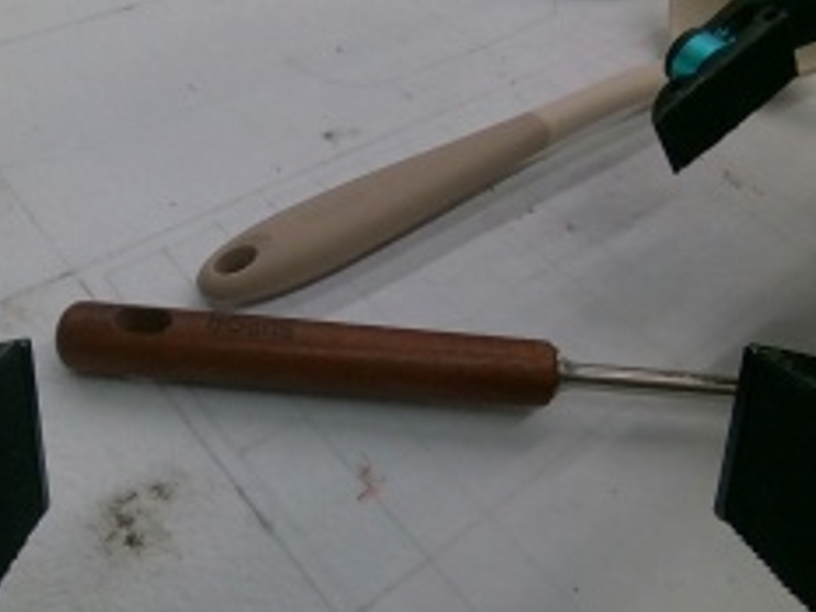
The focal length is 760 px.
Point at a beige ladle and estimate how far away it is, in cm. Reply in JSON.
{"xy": [344, 222], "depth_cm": 22.4}
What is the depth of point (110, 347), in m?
0.19
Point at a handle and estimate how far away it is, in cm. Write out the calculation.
Position in the image: (173, 344)
Edges: (57, 335), (559, 378)
Span in the image = sqrt((559 - 57)^2 + (378 - 335)^2) = 504 px
True span ≈ 12.6 cm
Distance from the camera = focal length * true span / span in the image = 760 * 12.6 / 504 = 19.0 cm
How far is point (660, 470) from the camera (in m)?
0.19
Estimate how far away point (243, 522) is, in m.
0.18
